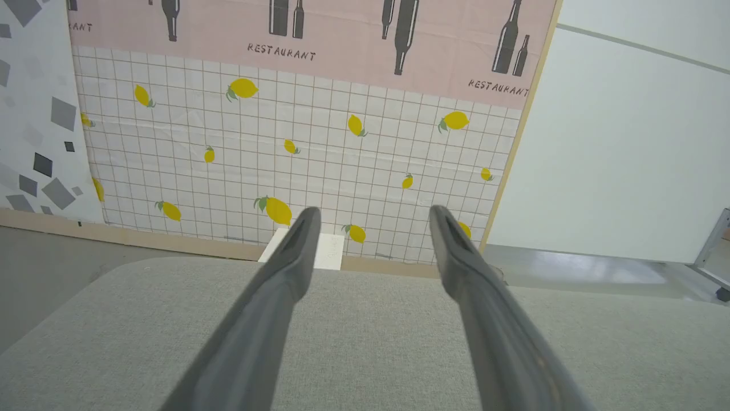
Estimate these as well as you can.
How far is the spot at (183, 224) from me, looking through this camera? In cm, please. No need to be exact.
92 centimetres
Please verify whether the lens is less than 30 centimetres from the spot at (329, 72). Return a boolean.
false
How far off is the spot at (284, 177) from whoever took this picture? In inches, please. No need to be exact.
34 inches
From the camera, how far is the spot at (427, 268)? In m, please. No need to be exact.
0.99 metres
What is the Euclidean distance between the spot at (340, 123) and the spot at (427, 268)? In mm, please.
579 millimetres
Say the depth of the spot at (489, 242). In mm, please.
1152 millimetres
